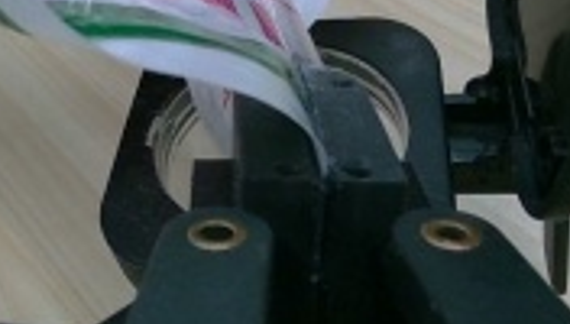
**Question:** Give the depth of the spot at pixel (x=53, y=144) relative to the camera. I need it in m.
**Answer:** 0.279 m

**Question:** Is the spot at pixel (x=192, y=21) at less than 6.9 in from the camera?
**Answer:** yes

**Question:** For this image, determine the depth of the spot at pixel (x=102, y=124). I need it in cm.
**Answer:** 28.3 cm

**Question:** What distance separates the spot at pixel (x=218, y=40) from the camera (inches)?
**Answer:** 3.4 in

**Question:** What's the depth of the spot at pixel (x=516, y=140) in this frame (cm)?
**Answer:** 14.1 cm

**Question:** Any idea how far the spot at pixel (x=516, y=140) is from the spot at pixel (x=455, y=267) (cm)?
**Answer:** 7.7 cm

